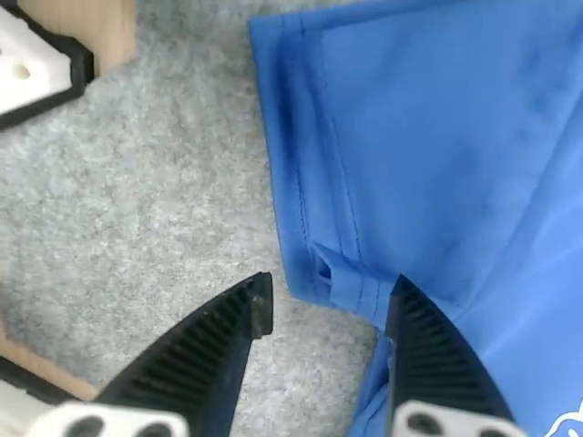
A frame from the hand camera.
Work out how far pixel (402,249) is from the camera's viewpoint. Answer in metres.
0.159 m

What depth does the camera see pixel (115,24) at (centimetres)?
12.9 cm

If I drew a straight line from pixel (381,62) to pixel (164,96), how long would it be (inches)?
2.8 in

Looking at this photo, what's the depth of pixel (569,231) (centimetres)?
15.4 cm

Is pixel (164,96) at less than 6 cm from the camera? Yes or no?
no

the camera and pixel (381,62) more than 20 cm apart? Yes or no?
no

